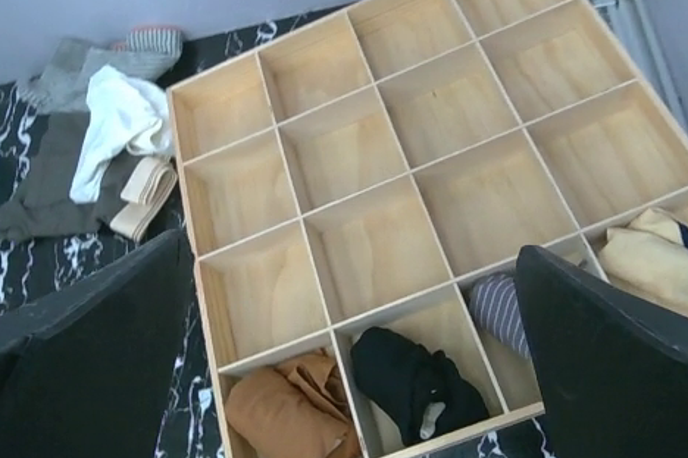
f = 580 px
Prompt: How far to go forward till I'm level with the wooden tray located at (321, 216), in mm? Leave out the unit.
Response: 243

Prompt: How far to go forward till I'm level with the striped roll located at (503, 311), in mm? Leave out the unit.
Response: 129

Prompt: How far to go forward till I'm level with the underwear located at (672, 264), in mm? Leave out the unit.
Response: 149

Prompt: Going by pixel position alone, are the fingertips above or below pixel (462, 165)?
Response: below

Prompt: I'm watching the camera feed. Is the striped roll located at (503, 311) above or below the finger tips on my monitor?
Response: below

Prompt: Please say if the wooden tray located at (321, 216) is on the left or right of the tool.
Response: left

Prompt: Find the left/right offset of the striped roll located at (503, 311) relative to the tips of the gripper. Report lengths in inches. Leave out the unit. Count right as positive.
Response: 4.7

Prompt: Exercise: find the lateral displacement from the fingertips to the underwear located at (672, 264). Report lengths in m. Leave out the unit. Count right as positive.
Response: 0.244

